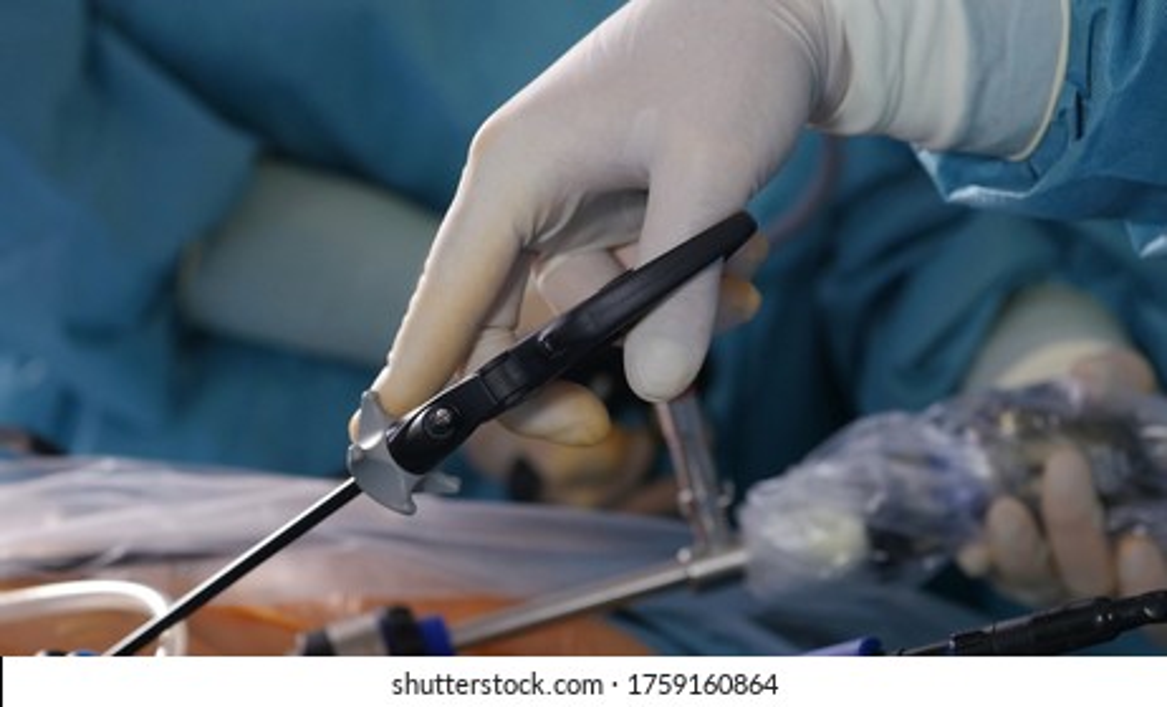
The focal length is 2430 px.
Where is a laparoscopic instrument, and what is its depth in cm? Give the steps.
Position in the image: (471, 405)
Opposite edges: (107, 652), (748, 218)
Apparent size = sqrt((748 - 107)^2 + (652 - 218)^2) = 774 px
Actual size: about 25.0 cm
Distance from the camera = focal length * actual size / apparent size = 2430 * 25.0 / 774 = 78.5 cm
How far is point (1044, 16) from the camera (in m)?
0.875
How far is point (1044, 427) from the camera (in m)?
1.107
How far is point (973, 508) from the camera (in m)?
1.104
